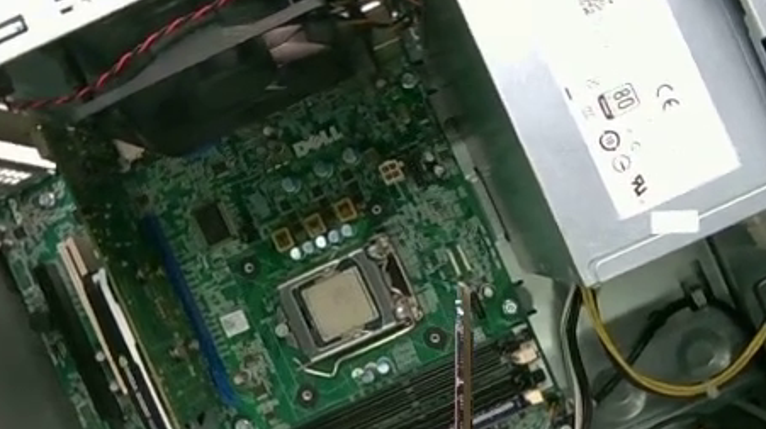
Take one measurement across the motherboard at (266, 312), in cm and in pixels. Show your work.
True size: about 24.4 cm
Edges: (66, 392), (488, 225)
Apparent size = sqrt((488 - 66)^2 + (392 - 225)^2) = 454 px
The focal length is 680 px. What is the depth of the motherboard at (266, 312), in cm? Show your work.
Depth = focal length * true size / apparent size = 680 * 24.4 / 454 = 36.5 cm
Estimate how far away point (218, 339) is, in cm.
36.0
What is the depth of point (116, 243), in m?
0.306
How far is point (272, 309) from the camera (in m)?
0.359
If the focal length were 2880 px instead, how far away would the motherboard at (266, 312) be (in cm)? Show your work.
Depth = focal length * true size / apparent size = 2880 * 24.4 / 454 = 154.8 cm
